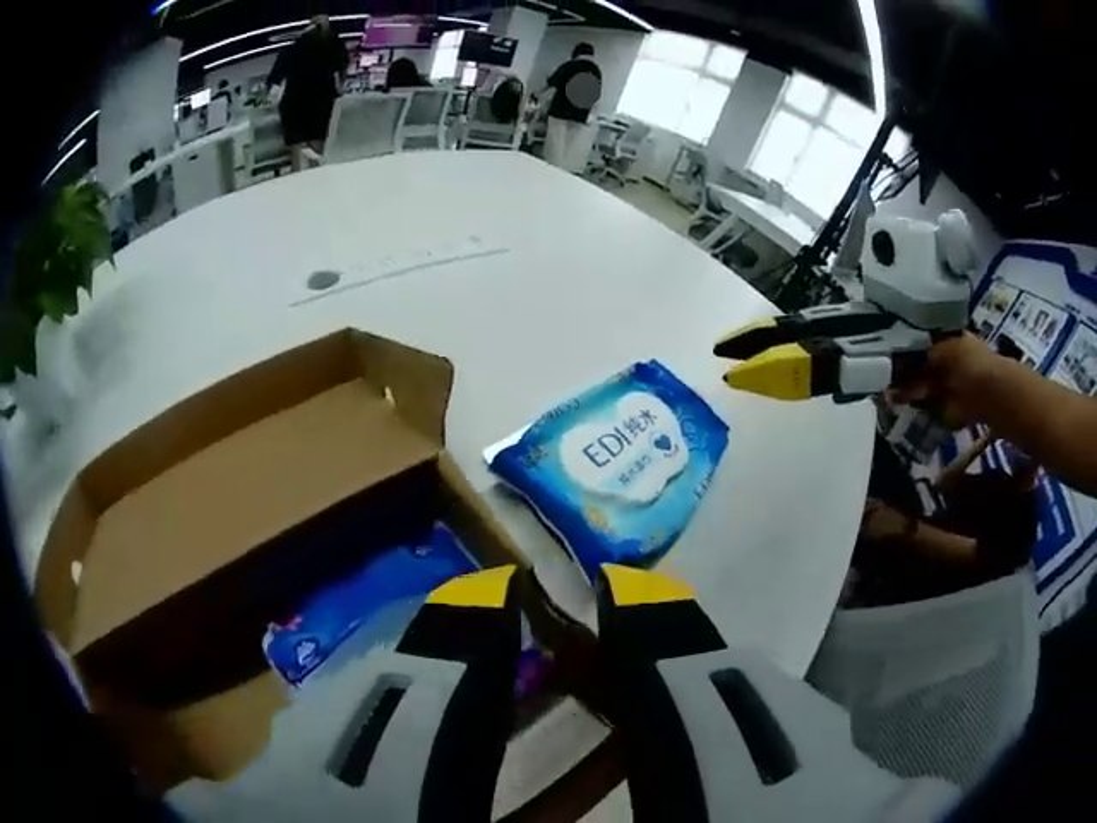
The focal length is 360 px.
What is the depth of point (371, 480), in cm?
13.0
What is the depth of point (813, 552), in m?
0.267
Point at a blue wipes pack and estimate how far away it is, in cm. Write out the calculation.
Location: (614, 467)
Edges: (569, 401), (682, 530)
Apparent size = √((682 − 569)² + (530 − 401)²) = 171 px
Real size ≈ 12.0 cm
Depth = focal length × real size / apparent size = 360 × 12.0 / 171 = 25.3 cm
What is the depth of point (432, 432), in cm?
15.5
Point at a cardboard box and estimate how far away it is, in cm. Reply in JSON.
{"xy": [261, 489], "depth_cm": 12.8}
